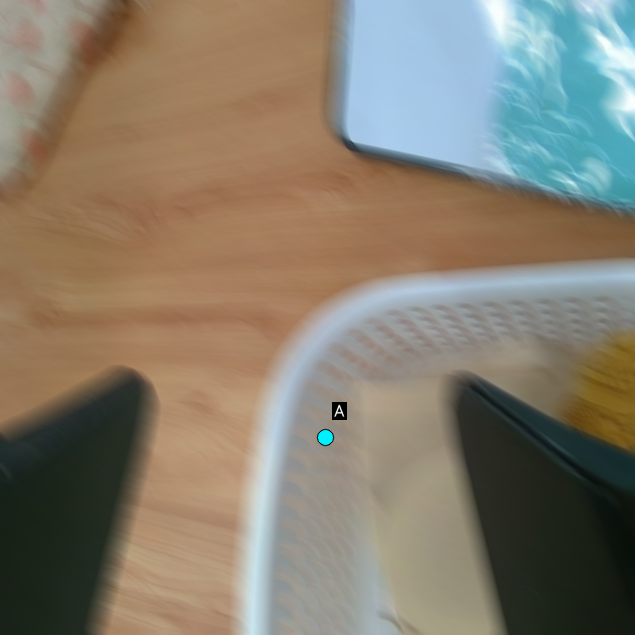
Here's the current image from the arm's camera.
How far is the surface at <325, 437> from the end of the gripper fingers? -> 157 mm
